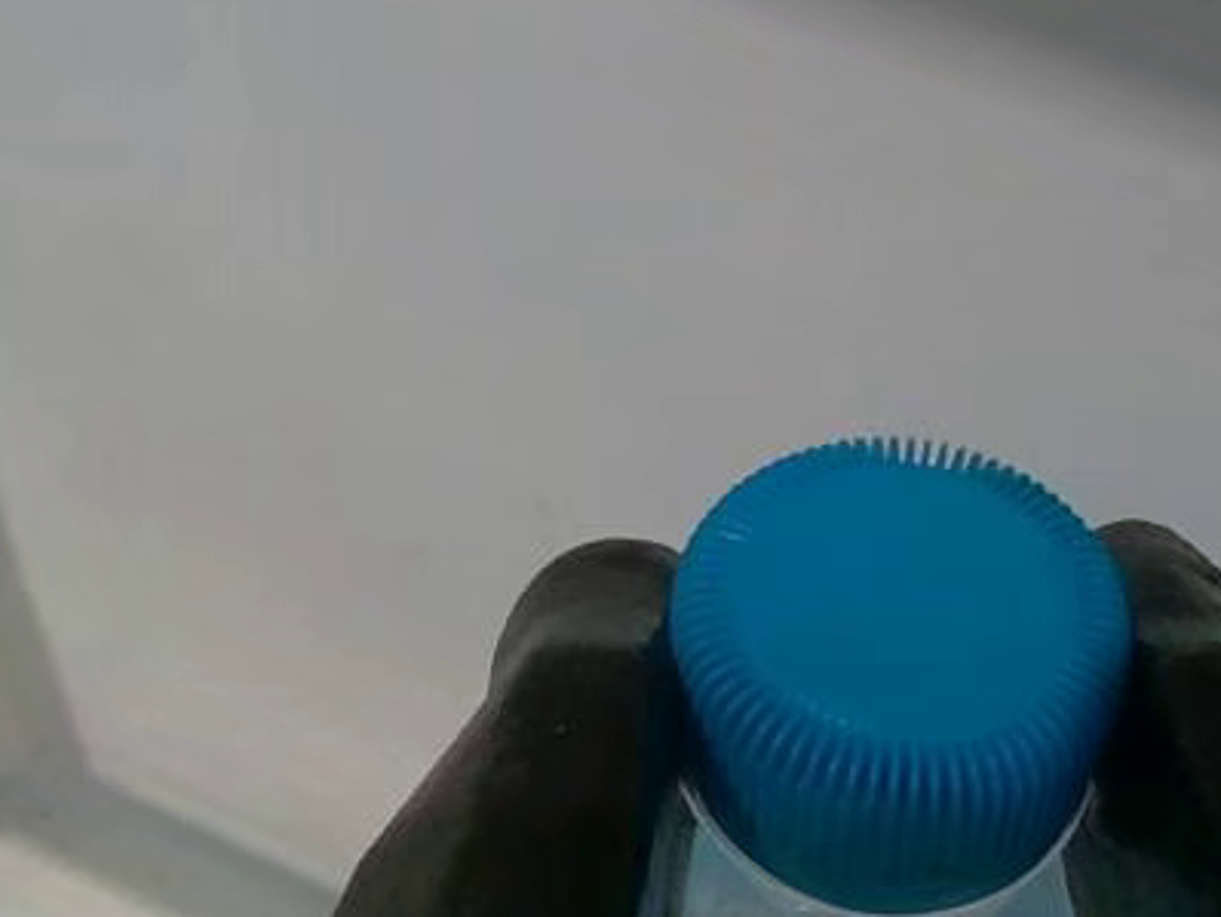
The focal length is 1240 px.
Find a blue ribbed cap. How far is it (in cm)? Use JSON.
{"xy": [894, 621], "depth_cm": 7.6}
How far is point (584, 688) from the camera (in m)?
0.069
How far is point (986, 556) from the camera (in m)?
0.080
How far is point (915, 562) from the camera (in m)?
0.079
